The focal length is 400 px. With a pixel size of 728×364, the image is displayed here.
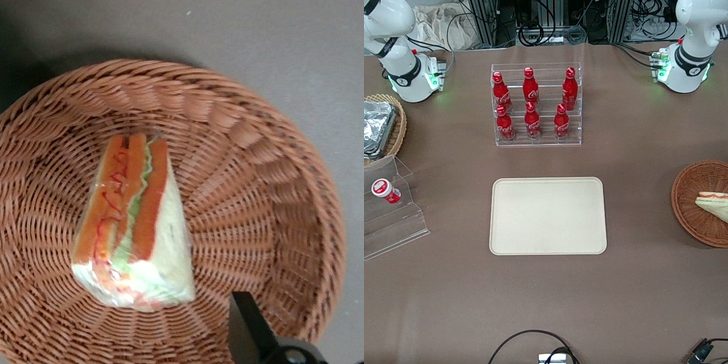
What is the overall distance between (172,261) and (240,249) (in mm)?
107

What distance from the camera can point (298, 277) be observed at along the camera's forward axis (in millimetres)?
322

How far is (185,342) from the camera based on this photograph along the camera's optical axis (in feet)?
1.203

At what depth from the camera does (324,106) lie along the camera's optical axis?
0.318 metres

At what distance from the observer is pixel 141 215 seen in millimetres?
230

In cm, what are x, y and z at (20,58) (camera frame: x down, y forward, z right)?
(-9.8, 30.4, -12.8)

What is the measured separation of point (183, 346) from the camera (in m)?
0.366

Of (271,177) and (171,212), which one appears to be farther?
(271,177)

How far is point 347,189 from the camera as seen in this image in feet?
1.114

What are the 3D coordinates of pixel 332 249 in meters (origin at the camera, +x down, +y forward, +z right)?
(0.047, 0.292, 0.104)

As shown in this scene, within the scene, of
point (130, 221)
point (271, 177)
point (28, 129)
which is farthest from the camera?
point (271, 177)

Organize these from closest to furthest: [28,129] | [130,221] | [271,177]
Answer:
1. [130,221]
2. [28,129]
3. [271,177]

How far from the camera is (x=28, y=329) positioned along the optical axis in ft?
1.109

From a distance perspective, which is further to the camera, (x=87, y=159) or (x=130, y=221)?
(x=87, y=159)

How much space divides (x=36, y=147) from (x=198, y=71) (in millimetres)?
141

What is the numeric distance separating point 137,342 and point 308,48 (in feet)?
0.941

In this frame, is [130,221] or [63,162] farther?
[63,162]

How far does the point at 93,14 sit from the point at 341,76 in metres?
0.193

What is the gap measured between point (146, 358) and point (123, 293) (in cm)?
17.4

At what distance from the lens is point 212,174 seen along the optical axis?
1.039 ft

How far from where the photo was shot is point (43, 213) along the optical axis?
0.329 m

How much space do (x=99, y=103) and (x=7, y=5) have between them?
10.8 centimetres

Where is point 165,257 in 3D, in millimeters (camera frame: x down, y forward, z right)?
(43, 230, -10)
